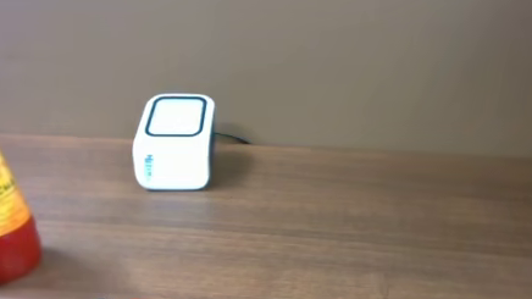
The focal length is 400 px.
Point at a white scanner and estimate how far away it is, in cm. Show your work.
Pixel: (173, 139)
Endpoints: (134, 142), (212, 142)
Size in the image = 212 − 134 = 78 px
Physical size ≈ 9.4 cm
Distance from the camera = focal length × physical size ÷ size in the image = 400 × 9.4 ÷ 78 = 48.2 cm
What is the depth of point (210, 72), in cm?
58.6
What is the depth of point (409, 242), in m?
0.419
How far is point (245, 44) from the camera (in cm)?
56.5
